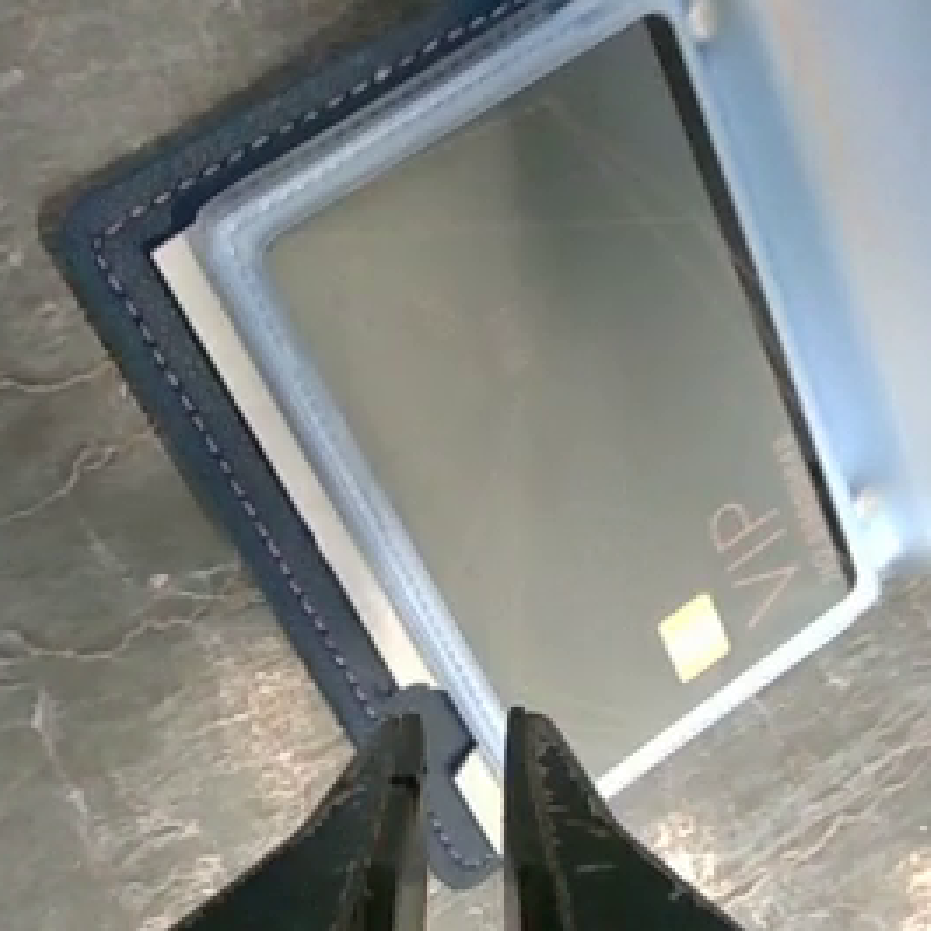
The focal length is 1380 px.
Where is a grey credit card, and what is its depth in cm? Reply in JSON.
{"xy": [523, 313], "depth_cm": 15.8}
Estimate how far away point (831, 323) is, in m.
0.182
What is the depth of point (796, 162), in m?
0.172
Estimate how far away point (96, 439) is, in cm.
15.1
